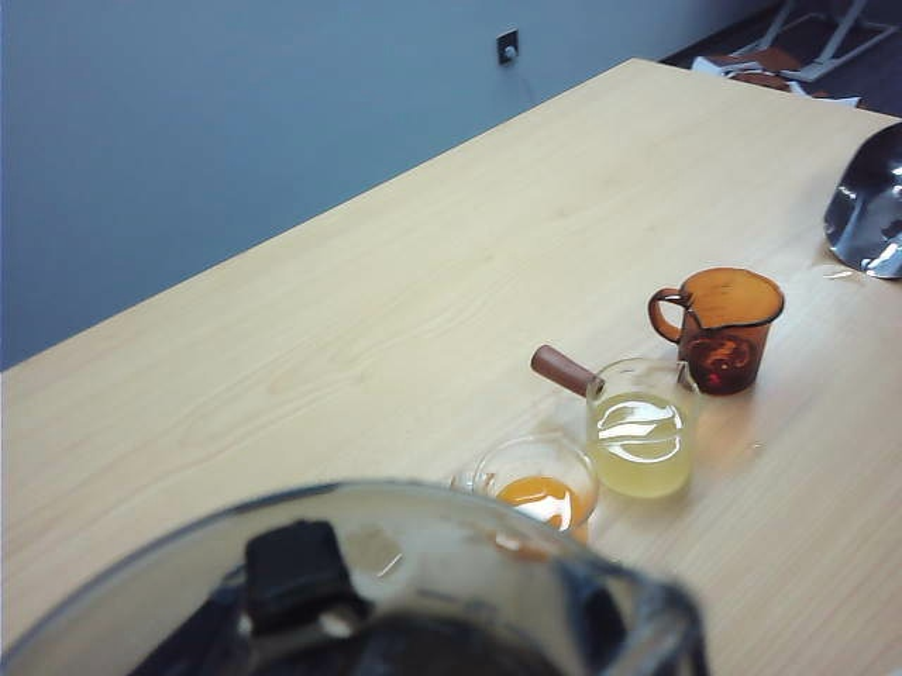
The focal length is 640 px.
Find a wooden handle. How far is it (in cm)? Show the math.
Position in the image: (564, 369)
Endpoints: (533, 354), (599, 391)
Span in the image = √((599 − 533)² + (391 − 354)²) = 76 px
Real span ≈ 4.7 cm
Depth = focal length × real span ÷ span in the image = 640 × 4.7 ÷ 76 = 39.6 cm
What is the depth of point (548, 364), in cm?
38.7
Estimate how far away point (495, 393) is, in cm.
43.4
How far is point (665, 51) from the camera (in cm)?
262.3
